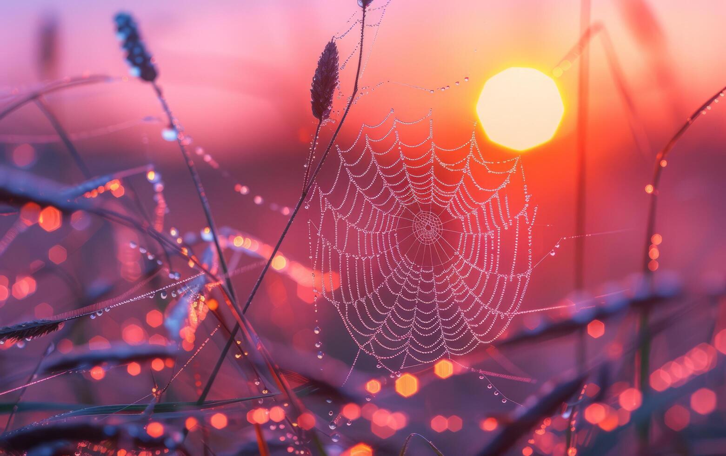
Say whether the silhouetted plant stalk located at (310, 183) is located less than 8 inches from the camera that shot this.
no
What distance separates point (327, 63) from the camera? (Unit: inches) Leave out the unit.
16.7
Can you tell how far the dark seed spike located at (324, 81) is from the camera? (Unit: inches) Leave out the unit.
16.4
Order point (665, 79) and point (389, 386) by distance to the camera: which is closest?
point (389, 386)
